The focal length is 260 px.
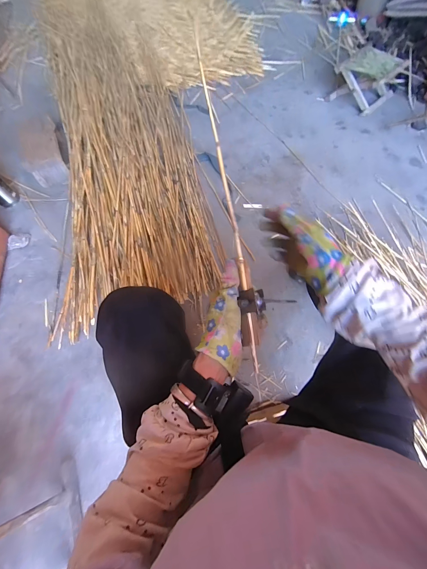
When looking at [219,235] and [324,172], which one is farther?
[324,172]

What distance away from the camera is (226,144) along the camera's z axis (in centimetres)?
117.8

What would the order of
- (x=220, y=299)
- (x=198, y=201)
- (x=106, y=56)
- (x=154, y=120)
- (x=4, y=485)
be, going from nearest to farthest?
(x=220, y=299) < (x=4, y=485) < (x=198, y=201) < (x=154, y=120) < (x=106, y=56)

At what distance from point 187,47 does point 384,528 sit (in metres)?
2.146

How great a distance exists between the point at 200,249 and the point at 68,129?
881 mm

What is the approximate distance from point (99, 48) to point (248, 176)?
1.152 meters

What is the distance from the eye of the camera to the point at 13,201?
3.648ft

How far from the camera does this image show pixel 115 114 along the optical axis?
120.1cm

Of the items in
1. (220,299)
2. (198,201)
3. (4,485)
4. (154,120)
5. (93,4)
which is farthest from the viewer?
(93,4)

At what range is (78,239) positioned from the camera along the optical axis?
0.943m

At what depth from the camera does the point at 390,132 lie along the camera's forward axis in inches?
47.77

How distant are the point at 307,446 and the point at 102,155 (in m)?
1.217

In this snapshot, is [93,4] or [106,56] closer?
[106,56]

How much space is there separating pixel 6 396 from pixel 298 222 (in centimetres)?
98.8

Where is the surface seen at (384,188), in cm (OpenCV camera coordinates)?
(69.7, -39.1, 106.2)

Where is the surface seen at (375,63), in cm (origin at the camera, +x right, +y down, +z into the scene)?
(73.6, -100.2, 118.1)

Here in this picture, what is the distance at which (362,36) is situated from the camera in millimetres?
1556

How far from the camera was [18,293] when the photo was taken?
94.5cm

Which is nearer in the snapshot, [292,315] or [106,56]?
[292,315]

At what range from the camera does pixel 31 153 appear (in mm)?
1073

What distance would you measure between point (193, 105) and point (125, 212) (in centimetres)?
82.1

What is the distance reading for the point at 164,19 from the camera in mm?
1701

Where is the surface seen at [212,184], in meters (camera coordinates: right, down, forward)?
(-0.004, -0.431, 1.121)
